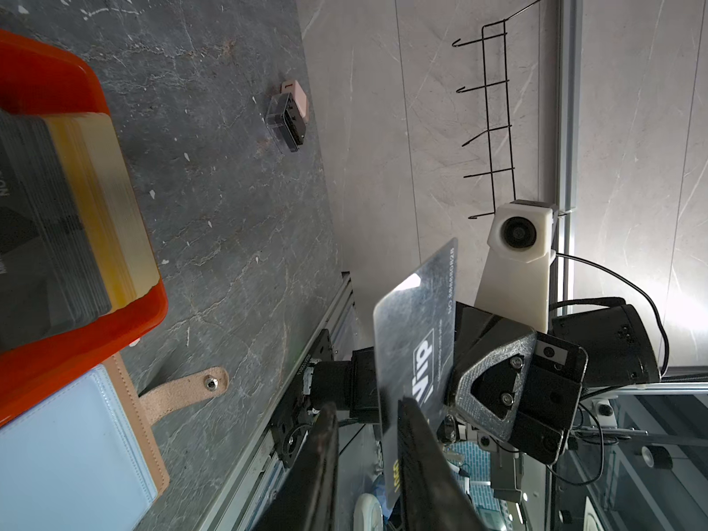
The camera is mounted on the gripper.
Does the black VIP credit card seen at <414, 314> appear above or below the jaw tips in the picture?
above

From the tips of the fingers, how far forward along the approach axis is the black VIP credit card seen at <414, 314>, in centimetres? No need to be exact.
2 cm

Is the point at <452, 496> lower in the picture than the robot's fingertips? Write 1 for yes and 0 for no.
1

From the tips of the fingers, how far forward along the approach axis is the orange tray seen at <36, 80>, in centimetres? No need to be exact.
9 cm

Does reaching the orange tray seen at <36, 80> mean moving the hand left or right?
left

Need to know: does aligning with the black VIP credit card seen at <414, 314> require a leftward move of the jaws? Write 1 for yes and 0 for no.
0

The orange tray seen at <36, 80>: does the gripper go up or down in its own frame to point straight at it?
up

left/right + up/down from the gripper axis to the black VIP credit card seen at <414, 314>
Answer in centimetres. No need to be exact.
right by 2 cm, up by 3 cm

